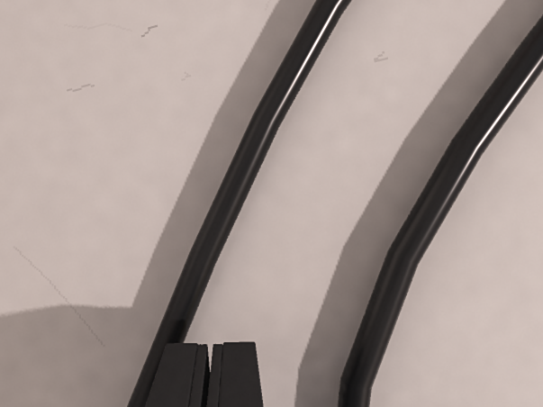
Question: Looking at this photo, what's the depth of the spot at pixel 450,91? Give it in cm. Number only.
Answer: 10.9

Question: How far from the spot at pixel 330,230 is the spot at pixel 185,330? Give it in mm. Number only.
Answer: 42

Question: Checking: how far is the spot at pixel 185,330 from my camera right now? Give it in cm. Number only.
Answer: 10.9

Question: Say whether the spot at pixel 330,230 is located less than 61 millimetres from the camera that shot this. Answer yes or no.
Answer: No

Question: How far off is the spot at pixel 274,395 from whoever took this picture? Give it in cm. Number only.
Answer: 11.1

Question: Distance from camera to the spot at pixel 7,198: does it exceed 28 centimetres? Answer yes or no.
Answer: No

